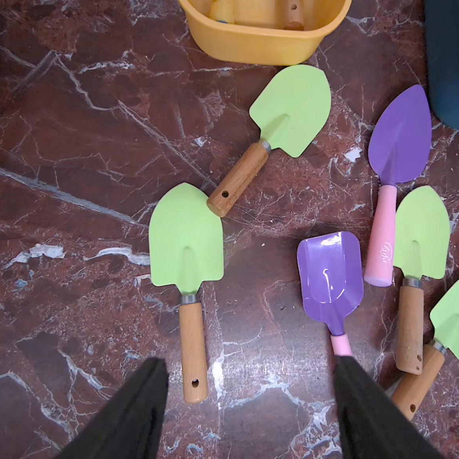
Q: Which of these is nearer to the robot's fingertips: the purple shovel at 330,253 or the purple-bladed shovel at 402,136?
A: the purple shovel
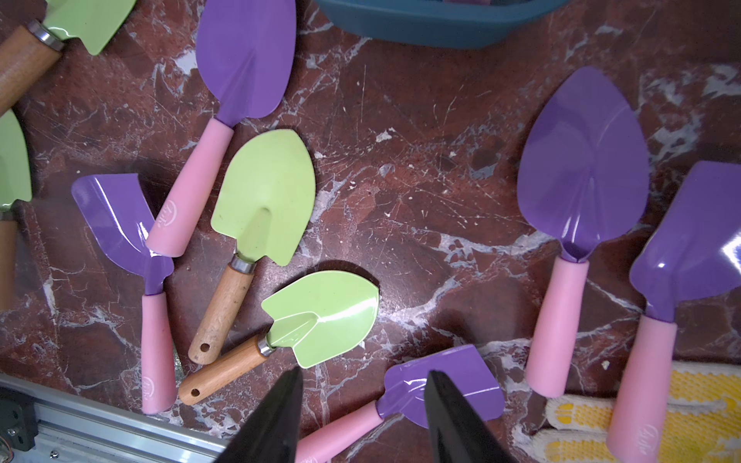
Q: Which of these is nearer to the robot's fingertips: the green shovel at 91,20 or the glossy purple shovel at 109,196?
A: the glossy purple shovel
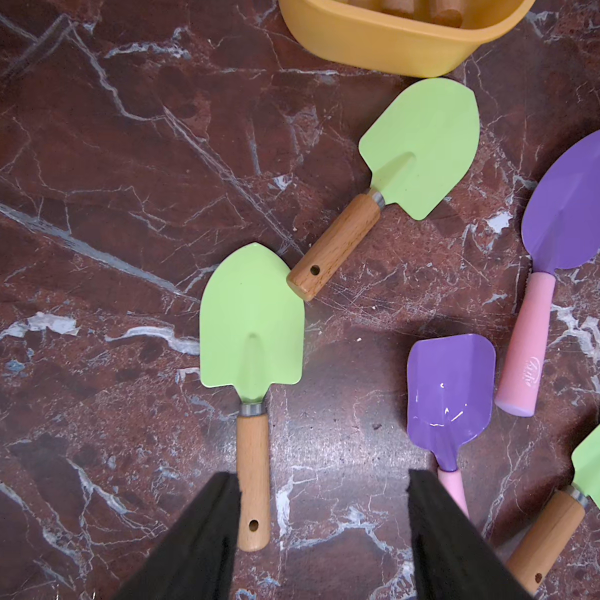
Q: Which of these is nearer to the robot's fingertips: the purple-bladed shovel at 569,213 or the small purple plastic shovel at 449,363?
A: the small purple plastic shovel
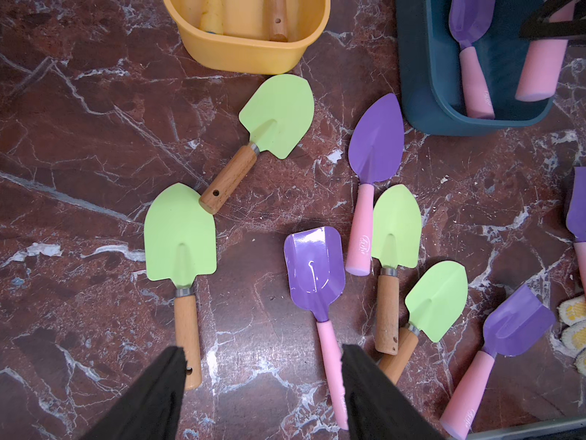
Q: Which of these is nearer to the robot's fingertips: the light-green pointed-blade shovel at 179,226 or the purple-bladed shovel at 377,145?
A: the light-green pointed-blade shovel
